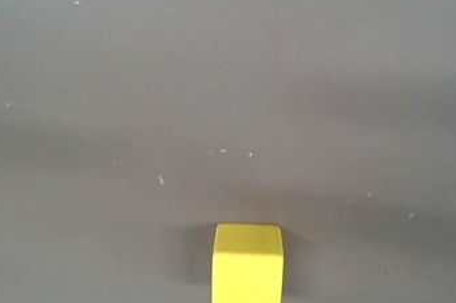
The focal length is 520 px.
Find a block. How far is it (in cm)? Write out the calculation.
Location: (248, 259)
Edge pixels: (212, 268), (283, 271)
Apparent size = √((283 - 212)² + (271 - 268)²) = 71 px
Real size ≈ 5.0 cm
Distance = focal length · real size / apparent size = 520 · 5.0 / 71 = 36.6 cm
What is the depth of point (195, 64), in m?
0.378
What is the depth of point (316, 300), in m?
0.430
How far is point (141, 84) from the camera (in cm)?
38.5
